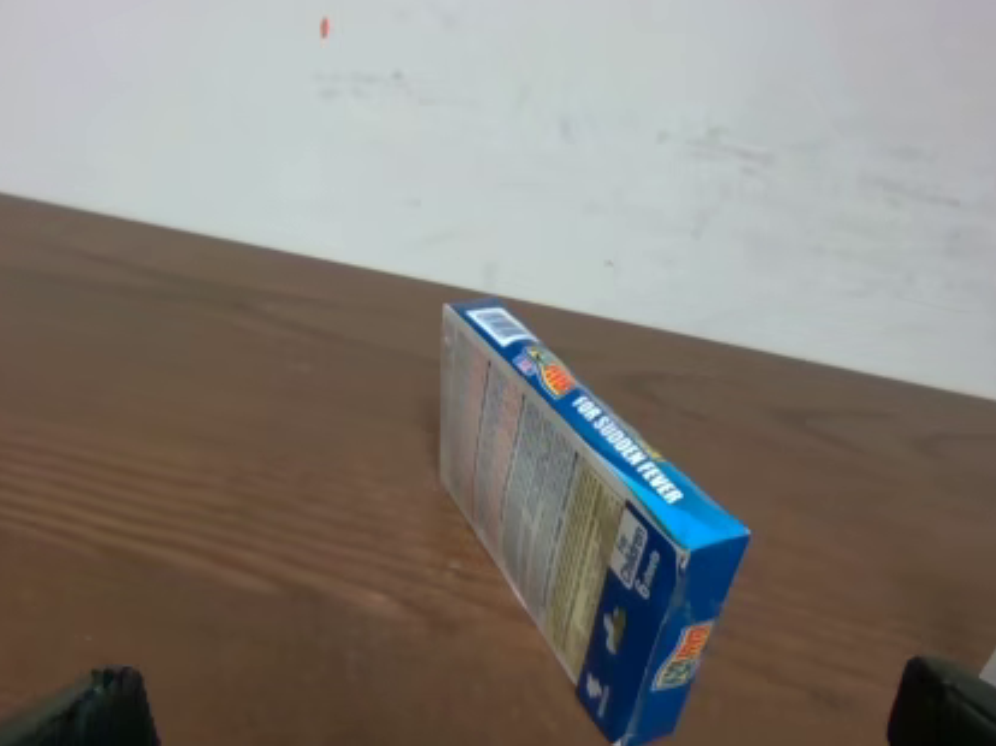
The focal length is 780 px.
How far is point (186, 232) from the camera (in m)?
0.616
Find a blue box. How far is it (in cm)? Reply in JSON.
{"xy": [612, 545], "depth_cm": 26.1}
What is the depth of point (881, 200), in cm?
54.6
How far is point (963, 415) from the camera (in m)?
0.575
